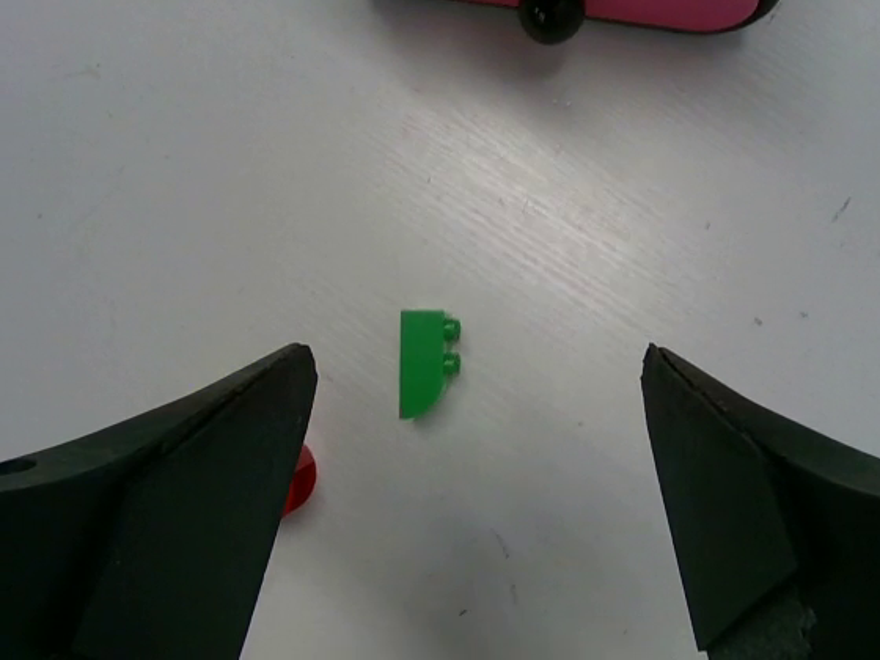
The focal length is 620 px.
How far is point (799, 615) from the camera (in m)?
0.074
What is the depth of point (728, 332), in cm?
29.4
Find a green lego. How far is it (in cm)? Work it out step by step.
Position in the image: (428, 330)
Endpoints: (429, 310), (429, 409)
Size in pixels = 409 - 310 = 99 px
True size: about 4.3 cm
Depth = focal length * true size / size in pixels = 620 * 4.3 / 99 = 26.9 cm
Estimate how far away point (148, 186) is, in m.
0.311
